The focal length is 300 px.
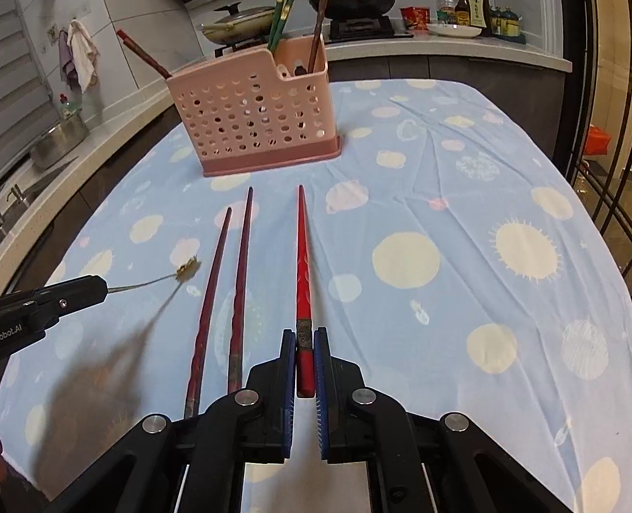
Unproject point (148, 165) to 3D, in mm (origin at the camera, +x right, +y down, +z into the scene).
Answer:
(-306, -170, 469)

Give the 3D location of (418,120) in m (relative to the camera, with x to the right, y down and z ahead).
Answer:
(0.149, -0.197, 0.383)

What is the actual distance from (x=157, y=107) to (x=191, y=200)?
63.1 centimetres

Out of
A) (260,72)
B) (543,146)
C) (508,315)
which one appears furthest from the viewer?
(543,146)

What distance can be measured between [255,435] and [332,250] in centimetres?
18.2

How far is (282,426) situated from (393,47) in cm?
89.8

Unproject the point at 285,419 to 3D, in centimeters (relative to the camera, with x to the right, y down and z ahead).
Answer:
(-0.8, 4.2, 6.9)

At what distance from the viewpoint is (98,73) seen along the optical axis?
28.14 inches

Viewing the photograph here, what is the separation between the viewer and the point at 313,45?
0.28 metres

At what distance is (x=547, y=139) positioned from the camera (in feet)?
2.52

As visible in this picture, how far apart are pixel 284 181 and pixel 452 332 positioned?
23.3cm

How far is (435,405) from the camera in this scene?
141 millimetres

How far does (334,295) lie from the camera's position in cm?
20.7

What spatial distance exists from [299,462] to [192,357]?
10.5 centimetres

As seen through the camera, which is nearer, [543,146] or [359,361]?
[359,361]

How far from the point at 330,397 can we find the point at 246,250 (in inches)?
7.72

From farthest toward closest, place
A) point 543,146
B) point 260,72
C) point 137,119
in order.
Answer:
point 543,146 > point 137,119 > point 260,72

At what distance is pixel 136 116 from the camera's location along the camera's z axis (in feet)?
2.13

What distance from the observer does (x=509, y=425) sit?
121mm

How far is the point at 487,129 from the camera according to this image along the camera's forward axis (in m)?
0.34

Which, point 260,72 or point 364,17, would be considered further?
point 364,17

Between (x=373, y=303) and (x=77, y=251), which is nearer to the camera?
(x=373, y=303)

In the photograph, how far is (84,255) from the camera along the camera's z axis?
31.6cm
